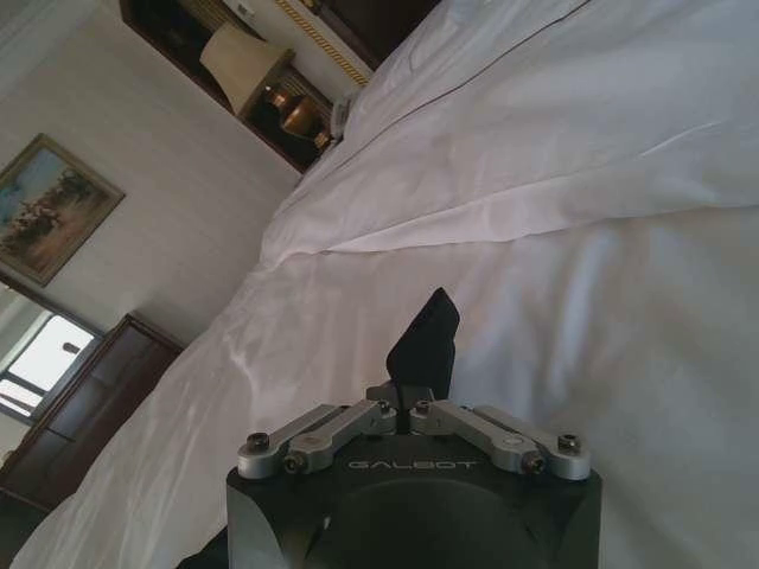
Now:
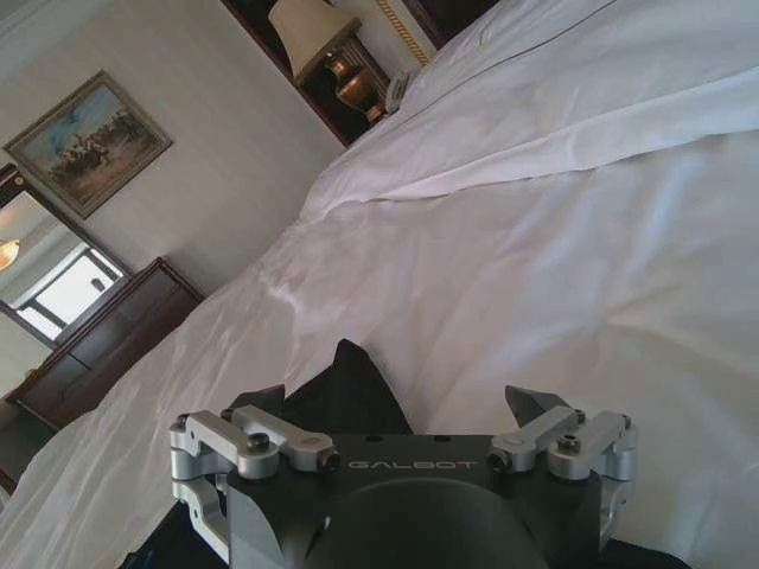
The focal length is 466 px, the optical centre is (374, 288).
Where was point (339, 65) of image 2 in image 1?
[280, 98]
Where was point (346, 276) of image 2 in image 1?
[296, 350]
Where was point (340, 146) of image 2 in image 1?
[296, 173]
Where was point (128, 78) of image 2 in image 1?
[69, 137]
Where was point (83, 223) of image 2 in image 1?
[43, 291]
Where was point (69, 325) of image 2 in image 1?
[46, 394]
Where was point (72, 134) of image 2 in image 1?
[19, 202]
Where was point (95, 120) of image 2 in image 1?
[40, 184]
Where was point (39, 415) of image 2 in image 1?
[25, 498]
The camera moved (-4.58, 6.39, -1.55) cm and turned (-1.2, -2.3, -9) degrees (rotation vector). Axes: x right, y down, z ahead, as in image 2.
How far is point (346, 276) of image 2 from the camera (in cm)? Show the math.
In image 1: (296, 350)
Lens distortion: small
With the camera's turn undone = (296, 350) rotated by (1.2, 2.3, 9) degrees = (307, 328)
Parallax in y = 328 − 276 = 52 px
Pixels from centre = 328 − 288 = 40 px
Depth = (focal length × move down − pixels from centre × move ahead) / parallax = (466 × 6.39 − 40 × (-1.55)) / 52 = (2977.74 − (-62)) / 52 = 3039.74 / 52 = 58.5 cm
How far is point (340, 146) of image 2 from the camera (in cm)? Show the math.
In image 1: (296, 173)
Lens distortion: small
With the camera's turn undone = (296, 173) rotated by (1.2, 2.3, 9) degrees = (334, 154)
Parallax in y = 154 − 146 = 8 px, too small to triangulate
Depth ≈ 361.9 cm
